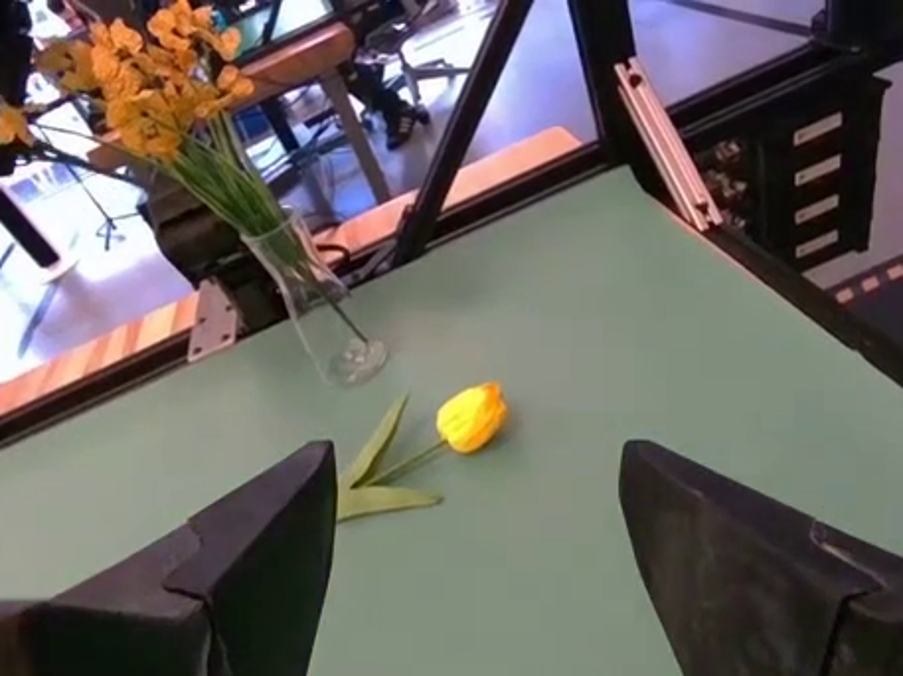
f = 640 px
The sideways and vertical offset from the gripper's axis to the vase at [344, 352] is 7.2 cm left and 11.6 cm down.
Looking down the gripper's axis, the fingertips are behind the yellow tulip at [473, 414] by 26.5 cm.
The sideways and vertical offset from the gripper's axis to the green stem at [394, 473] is 2.8 cm left and 15.6 cm down.
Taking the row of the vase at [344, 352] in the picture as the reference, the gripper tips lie below it.
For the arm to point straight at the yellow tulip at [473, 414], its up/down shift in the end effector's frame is 11.0 cm down.
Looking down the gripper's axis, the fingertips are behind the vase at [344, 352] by 39.7 cm.
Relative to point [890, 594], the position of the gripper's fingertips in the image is higher.
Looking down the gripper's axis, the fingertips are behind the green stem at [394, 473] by 27.3 cm.
